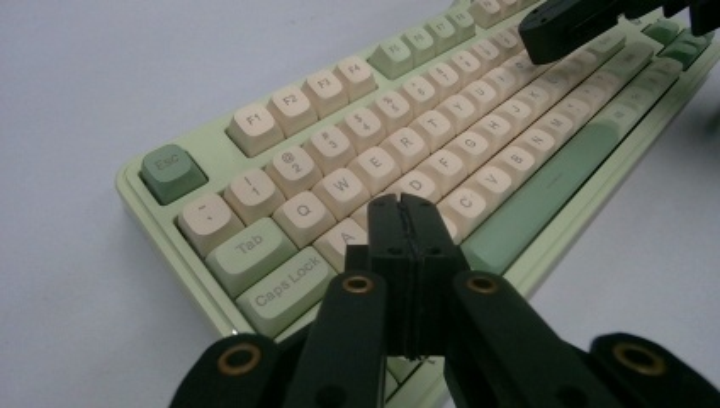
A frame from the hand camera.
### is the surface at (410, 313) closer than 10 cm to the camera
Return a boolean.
true

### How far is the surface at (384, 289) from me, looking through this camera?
6.6 cm

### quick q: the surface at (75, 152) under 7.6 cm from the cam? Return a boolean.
false

